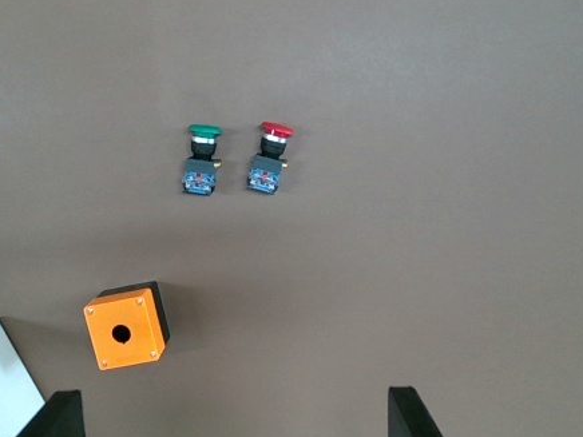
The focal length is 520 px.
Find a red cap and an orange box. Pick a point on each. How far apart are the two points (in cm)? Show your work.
Red cap: pixel (277, 130), depth ≈ 58.2 cm
Orange box: pixel (126, 320), depth ≈ 58.3 cm
Gap across the image ≈ 27.3 cm
Depth gap = 58.3 - 58.2 = 0.1 cm
Straight-line distance = sqrt(gap across the image^2 + depth gap^2) = sqrt(27.3^2 + 0.1^2) = 27.3 cm
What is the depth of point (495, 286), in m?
0.631
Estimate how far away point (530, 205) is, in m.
0.614
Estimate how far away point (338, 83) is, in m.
0.597
